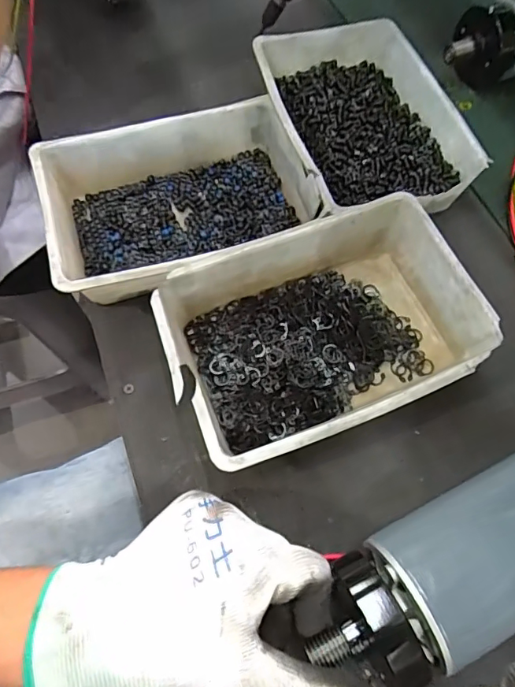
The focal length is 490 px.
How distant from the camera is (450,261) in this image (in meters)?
0.341

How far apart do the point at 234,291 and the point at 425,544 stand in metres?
0.210

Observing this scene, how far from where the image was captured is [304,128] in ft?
1.484

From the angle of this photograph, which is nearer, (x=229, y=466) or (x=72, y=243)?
(x=229, y=466)

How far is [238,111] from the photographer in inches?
16.38

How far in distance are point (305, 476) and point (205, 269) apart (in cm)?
15.6

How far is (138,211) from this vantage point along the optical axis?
1.361ft

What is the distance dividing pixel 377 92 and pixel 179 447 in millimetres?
375

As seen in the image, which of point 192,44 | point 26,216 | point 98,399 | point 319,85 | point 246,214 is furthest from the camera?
point 98,399

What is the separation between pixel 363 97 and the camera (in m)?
0.466

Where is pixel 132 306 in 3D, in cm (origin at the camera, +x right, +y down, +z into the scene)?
(-9.8, -2.9, 38.7)

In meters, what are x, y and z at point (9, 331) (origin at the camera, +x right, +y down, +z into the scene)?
(-0.644, -0.032, 1.278)

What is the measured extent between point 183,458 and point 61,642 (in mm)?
127

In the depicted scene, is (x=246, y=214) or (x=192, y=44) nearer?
(x=246, y=214)

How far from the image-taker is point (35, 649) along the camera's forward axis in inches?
9.07

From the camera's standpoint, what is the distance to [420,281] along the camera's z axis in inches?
14.79

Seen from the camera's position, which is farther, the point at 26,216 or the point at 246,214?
the point at 26,216

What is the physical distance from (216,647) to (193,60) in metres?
0.552

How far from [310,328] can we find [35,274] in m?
0.483

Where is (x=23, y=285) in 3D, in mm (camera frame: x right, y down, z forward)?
(-339, -84, 713)

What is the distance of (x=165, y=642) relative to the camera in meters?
0.222

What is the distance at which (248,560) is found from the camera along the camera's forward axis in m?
0.228

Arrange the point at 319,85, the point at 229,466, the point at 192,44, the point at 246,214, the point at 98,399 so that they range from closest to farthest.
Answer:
the point at 229,466, the point at 246,214, the point at 319,85, the point at 192,44, the point at 98,399
